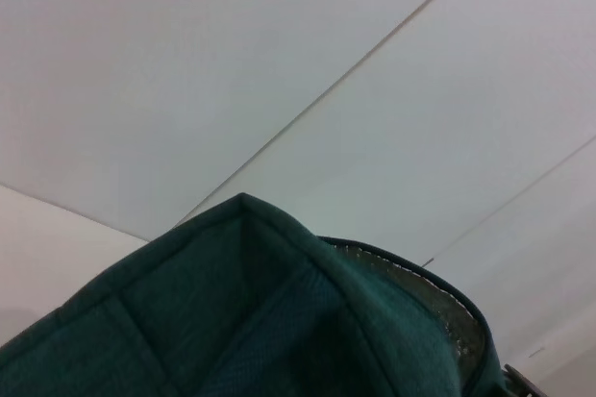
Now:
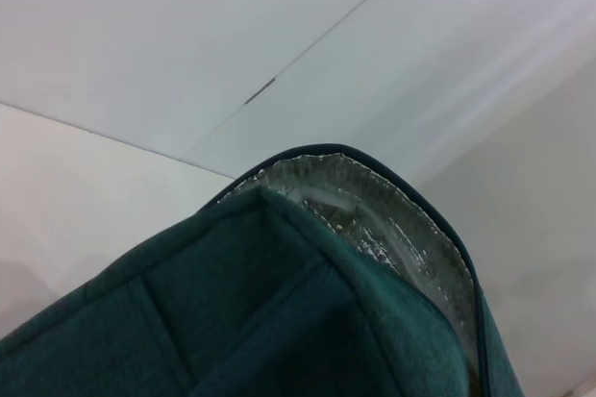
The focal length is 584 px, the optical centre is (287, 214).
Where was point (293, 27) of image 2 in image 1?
[446, 224]
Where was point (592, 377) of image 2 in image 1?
out of view
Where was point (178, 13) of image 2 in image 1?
[362, 220]
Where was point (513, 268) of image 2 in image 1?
out of view
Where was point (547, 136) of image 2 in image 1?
out of view
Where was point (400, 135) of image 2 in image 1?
[547, 307]
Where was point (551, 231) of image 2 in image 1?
out of view
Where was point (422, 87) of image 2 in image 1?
[566, 266]
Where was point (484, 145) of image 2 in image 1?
out of view
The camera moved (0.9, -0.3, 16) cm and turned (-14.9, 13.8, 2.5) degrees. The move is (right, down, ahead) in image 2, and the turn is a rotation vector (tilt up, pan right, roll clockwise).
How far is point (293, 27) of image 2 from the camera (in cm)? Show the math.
In image 1: (446, 224)
Lens distortion: small
Corrected for the turn = (446, 224) rotated by (14.9, -13.8, -2.5) degrees = (300, 67)
Shift in y = 67 - 27 = 40 px
Pixels from centre = 67 - 214 = -147 px
Depth = (focal length * move down - pixels from centre * move ahead) / shift = (584 * (-0.3) - (-147) * 16) / 40 = (-175.2 - (-2352)) / 40 = 2176.8 / 40 = 54.4 cm
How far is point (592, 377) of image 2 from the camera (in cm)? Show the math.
In image 1: out of view, so can't triangulate
Estimated depth ~ 152.0 cm
